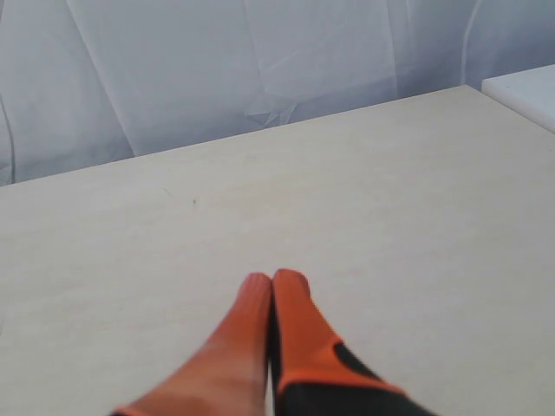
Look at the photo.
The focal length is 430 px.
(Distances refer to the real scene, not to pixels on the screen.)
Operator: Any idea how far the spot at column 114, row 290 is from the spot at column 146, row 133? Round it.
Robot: 15 in
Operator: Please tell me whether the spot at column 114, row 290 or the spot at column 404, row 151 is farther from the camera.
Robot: the spot at column 404, row 151
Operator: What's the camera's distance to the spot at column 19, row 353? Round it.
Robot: 15 in
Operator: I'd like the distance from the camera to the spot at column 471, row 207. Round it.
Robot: 17 in
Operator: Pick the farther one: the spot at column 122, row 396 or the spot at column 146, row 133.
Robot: the spot at column 146, row 133
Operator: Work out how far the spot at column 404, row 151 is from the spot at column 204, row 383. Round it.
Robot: 20 in
